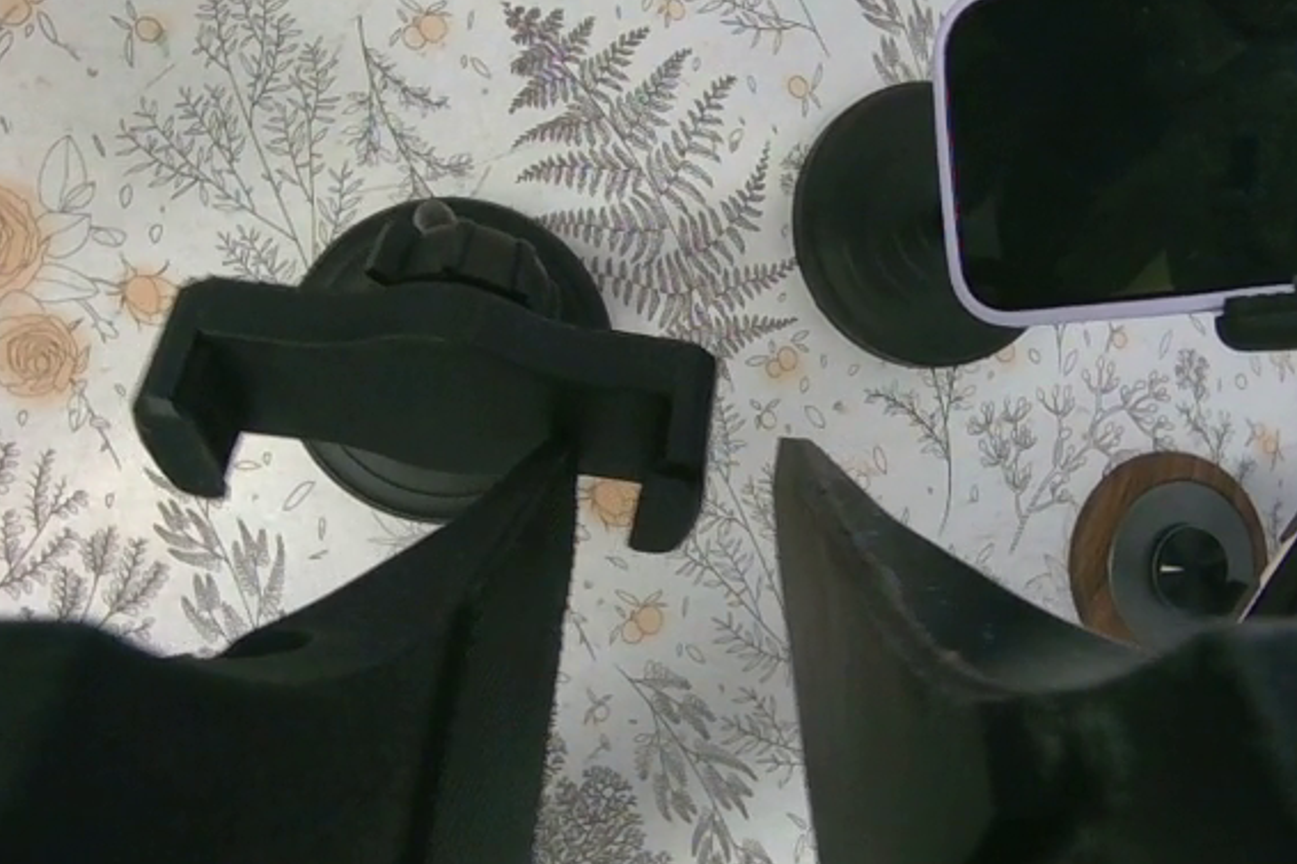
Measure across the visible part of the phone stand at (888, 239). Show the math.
True span ≈ 10.4 cm
Edge pixels: (842, 114), (936, 368)
Span in the image = √((936 - 842)² + (368 - 114)²) = 271 px
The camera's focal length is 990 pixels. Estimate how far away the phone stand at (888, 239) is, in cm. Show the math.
Distance = focal length × true span / span in the image = 990 × 10.4 / 271 = 38.0 cm
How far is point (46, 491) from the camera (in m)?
0.316
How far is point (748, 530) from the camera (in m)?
0.372
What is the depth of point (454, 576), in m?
0.091
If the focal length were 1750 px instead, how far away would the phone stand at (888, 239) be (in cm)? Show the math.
Distance = focal length × true span / span in the image = 1750 × 10.4 / 271 = 67.2 cm
